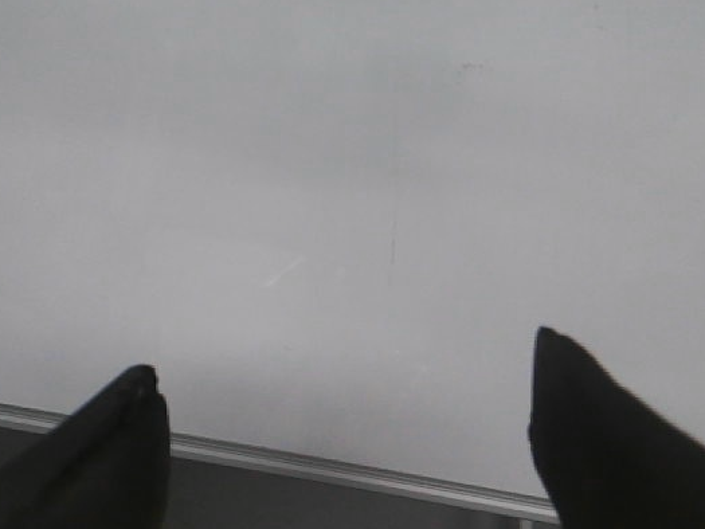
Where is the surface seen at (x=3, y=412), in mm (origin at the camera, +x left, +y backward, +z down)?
(213, -409, 90)

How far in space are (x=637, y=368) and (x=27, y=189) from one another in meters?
0.326

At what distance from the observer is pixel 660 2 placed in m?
0.263

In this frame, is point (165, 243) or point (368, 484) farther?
point (368, 484)

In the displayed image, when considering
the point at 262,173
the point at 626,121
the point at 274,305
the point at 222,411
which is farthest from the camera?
the point at 222,411

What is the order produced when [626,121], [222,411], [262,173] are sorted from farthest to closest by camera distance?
[222,411]
[262,173]
[626,121]

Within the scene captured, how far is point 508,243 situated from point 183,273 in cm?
16.8

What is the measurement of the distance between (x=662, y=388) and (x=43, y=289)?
13.19 inches

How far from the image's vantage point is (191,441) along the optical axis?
1.334ft

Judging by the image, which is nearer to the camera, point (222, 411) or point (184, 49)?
point (184, 49)

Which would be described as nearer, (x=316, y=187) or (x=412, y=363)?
(x=316, y=187)

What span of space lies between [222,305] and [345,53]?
15.1cm

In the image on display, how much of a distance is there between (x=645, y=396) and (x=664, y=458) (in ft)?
1.005

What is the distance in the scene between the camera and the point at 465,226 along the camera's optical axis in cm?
32.0

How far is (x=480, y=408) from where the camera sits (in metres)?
0.374

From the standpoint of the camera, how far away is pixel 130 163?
0.320 m

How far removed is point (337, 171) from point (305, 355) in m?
0.111

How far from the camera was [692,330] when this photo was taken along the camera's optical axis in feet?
1.108

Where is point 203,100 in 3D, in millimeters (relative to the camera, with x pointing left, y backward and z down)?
(69, -300, -76)

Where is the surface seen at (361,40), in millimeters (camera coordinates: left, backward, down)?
(-4, -281, -96)

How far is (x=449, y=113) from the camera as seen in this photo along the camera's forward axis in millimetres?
293

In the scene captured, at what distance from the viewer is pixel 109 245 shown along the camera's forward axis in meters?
0.344

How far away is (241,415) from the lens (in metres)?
0.394
